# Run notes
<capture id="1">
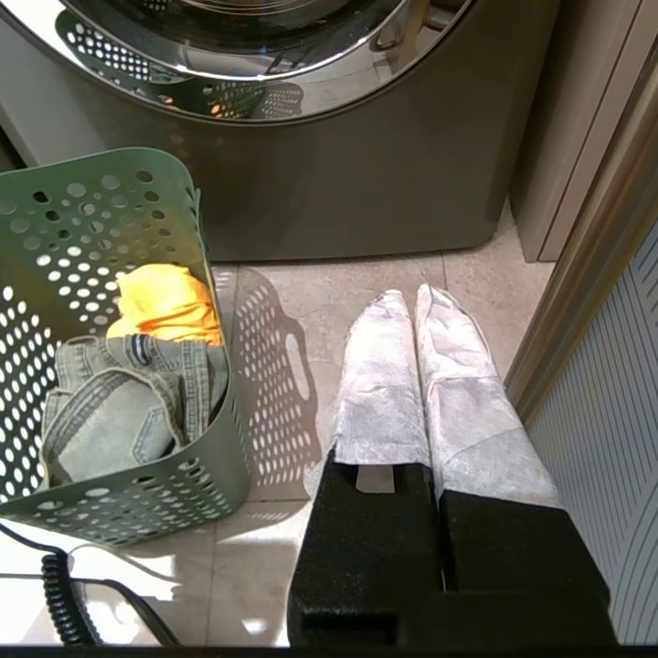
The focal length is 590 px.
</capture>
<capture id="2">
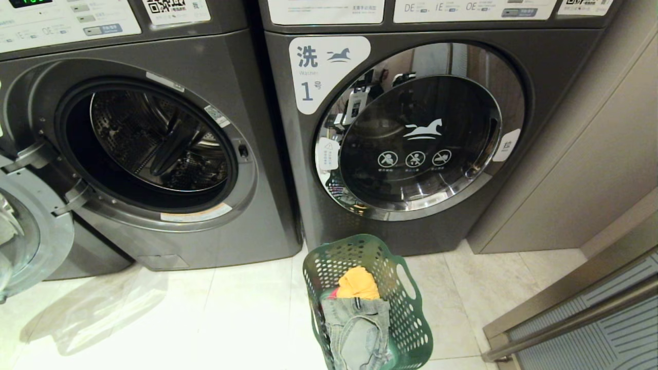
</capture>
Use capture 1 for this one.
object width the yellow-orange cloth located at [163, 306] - 5.0 in
